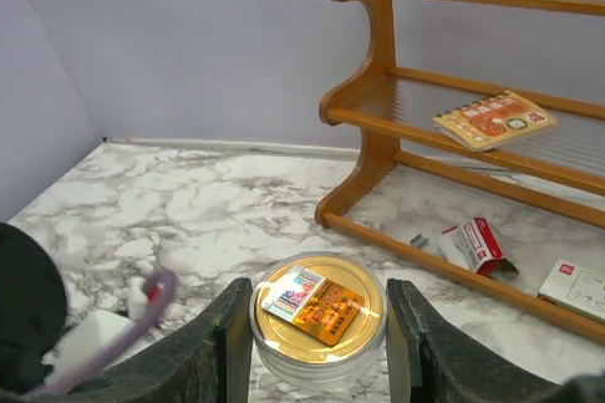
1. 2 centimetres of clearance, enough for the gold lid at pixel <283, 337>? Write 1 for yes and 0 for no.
0
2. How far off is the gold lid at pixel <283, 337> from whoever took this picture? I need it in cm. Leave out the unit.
13.1
